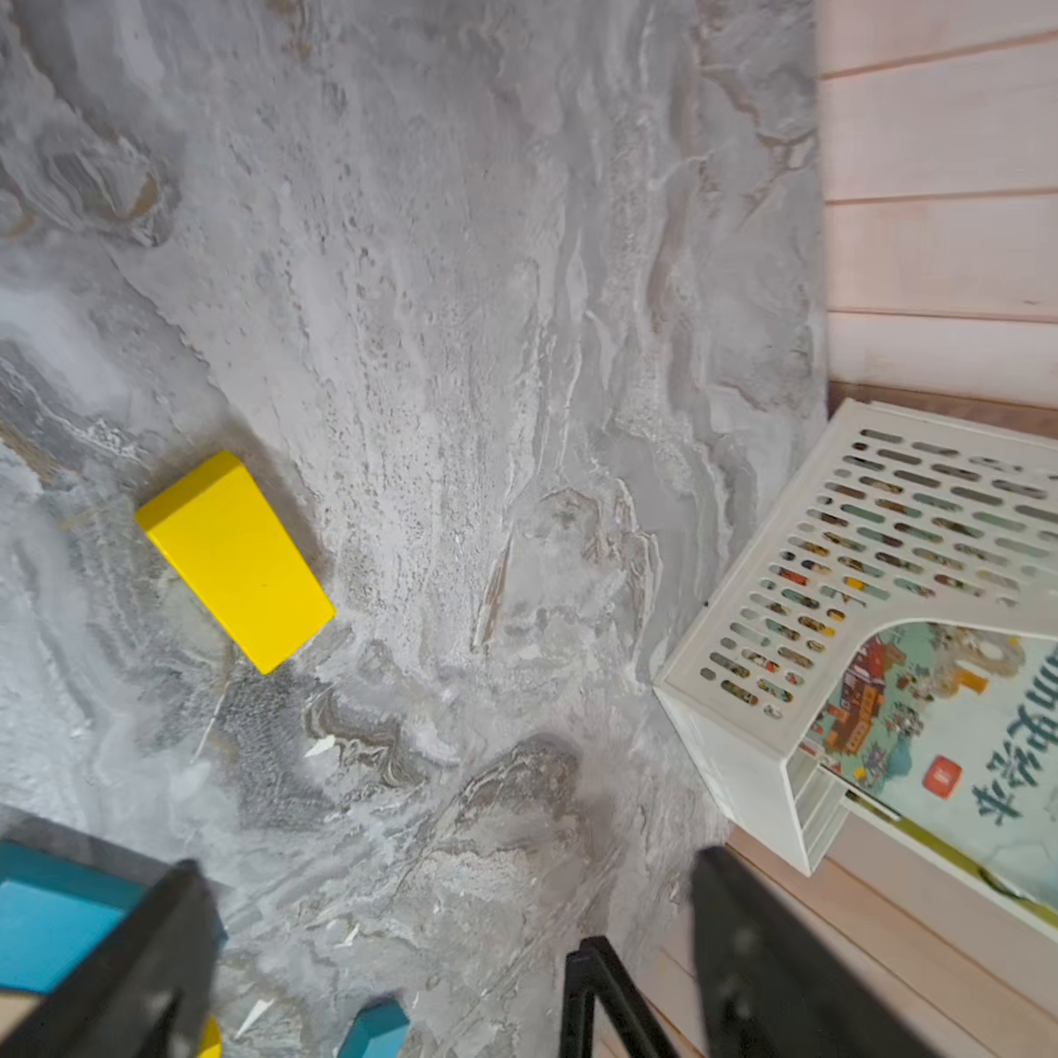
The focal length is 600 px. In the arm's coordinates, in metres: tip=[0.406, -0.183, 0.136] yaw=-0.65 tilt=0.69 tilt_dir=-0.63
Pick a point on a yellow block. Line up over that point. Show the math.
Yellow block: pixel (214, 527)
Spot straight below the gripper: (212, 592)
Offset right in the image ≈ 0.004 m
Offset up in the image ≈ 0.017 m
Image right, in the arm's axes = (cos(yaw), sin(yaw)) = (cos(-0.65), sin(-0.65)) = (0.796, -0.605)
Image up, in the arm's axes = (-sin(yaw), cos(yaw)) = (0.605, 0.796)
Move = offset right × image right + offset up × image up = 0.004 × (0.796, -0.605) + 0.017 × (0.605, 0.796) = (0.013, 0.011) m
New position = tip + move = (0.406, -0.183) + (0.013, 0.011) = (0.419, -0.172) m
Distance to move = √(0.013² + 0.011²) = 0.017 m
Lined up to begin with (within 0.02 m)? 0.017 < 0.02, so yes
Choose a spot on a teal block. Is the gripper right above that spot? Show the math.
Teal block: pixel (31, 911)
Spot straight below the gripper: (212, 592)
Offset right in the image ≈ -0.063 m
Offset up in the image ≈ -0.076 m
Image right, in the arm's axes = (cos(yaw), sin(yaw)) = (cos(-0.65), sin(-0.65)) = (0.796, -0.605)
Image up, in the arm's axes = (-sin(yaw), cos(yaw)) = (0.605, 0.796)
Move = offset right × image right + offset up × image up = -0.063 × (0.796, -0.605) + (-0.076) × (0.605, 0.796) = (-0.096, -0.022) m
New position = tip + move = (0.406, -0.183) + (-0.096, -0.022) = (0.310, -0.205) m
Distance to move = √((-0.096)² + (-0.022)²) = 0.098 m
Lined up (within 0.02 m)? 0.098 ≥ 0.02, so no
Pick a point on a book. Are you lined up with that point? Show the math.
Book: pixel (1026, 744)
Spot straight below the gripper: (212, 592)
Offset right in the image ≈ 0.384 m
Offset up in the image ≈ -0.169 m
Image right, in the arm's axes = (cos(yaw), sin(yaw)) = (cos(-0.65), sin(-0.65)) = (0.796, -0.605)
Image up, in the arm's axes = (-sin(yaw), cos(yaw)) = (0.605, 0.796)
Move = offset right × image right + offset up × image up = 0.384 × (0.796, -0.605) + (-0.169) × (0.605, 0.796) = (0.203, -0.367) m
New position = tip + move = (0.406, -0.183) + (0.203, -0.367) = (0.609, -0.550) m
Distance to move = √(0.203² + (-0.367)²) = 0.419 m
Lined up (within 0.02 m)? 0.419 ≥ 0.02, so no
